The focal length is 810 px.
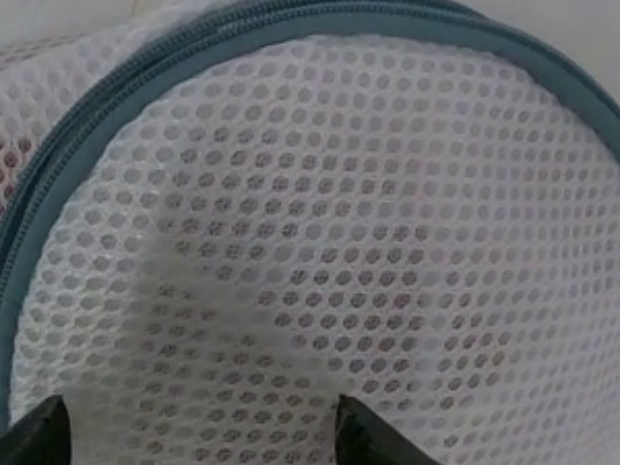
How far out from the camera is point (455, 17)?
16.3 cm

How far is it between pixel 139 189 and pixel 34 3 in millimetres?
89

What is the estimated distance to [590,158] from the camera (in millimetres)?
185

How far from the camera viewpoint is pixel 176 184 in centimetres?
14.5

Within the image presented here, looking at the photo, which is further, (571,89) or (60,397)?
(571,89)

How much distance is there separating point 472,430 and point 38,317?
92mm

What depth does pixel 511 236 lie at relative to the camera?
172 mm

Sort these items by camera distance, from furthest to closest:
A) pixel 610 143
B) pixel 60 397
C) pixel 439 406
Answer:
1. pixel 610 143
2. pixel 439 406
3. pixel 60 397

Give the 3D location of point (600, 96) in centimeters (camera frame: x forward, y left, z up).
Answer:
(18.4, -6.1, 2.9)

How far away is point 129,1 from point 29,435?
12.7cm

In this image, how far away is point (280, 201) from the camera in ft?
0.49

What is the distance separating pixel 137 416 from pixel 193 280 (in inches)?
1.11

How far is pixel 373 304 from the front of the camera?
0.16 meters

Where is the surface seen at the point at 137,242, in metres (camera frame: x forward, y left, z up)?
(0.144, 0.031, -0.002)

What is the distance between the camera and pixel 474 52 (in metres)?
0.17

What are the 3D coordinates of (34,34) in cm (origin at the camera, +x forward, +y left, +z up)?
(20.5, 7.1, 5.1)

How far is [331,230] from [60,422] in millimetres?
61

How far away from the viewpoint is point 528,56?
0.17m

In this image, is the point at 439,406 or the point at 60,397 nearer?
the point at 60,397

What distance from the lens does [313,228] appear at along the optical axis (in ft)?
0.50

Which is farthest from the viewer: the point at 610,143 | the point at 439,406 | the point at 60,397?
the point at 610,143

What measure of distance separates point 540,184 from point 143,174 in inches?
3.32

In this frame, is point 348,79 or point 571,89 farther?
point 571,89
